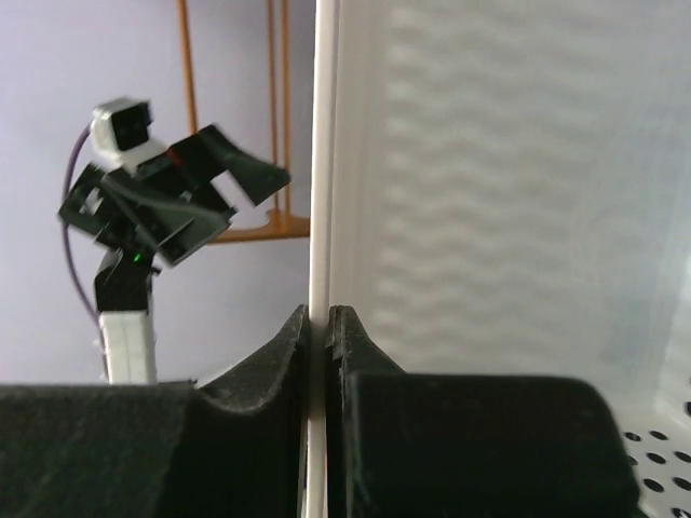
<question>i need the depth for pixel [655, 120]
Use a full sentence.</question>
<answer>The z-distance from the camera to pixel [655, 120] is 0.191 metres.</answer>
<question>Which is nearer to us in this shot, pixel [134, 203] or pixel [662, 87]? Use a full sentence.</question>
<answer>Measured from the camera, the closer of pixel [134, 203] and pixel [662, 87] is pixel [662, 87].</answer>
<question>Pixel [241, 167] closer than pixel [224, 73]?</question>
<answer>yes</answer>
